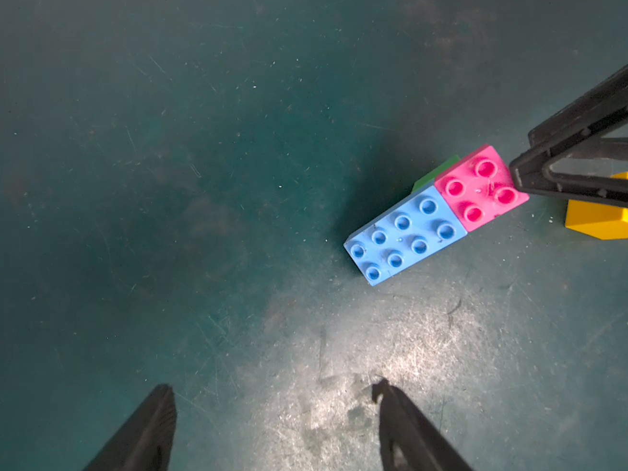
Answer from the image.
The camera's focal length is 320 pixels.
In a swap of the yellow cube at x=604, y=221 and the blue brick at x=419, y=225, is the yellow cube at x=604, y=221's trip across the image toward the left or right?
Left.
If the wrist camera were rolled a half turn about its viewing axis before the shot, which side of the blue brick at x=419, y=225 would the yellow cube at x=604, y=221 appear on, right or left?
Left.
